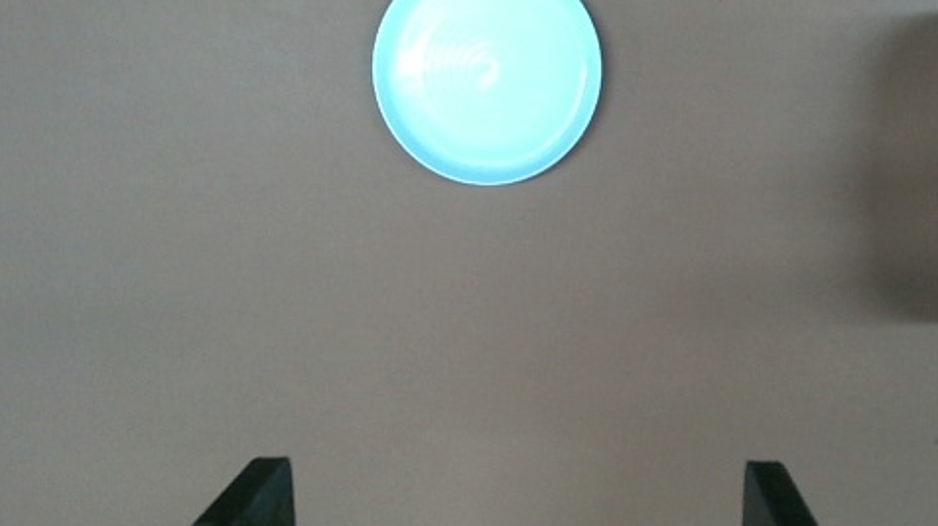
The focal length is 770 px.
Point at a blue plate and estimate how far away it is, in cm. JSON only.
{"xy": [487, 67], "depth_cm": 62.4}
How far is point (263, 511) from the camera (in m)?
0.136
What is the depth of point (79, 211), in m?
0.662
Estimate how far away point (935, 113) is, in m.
0.623
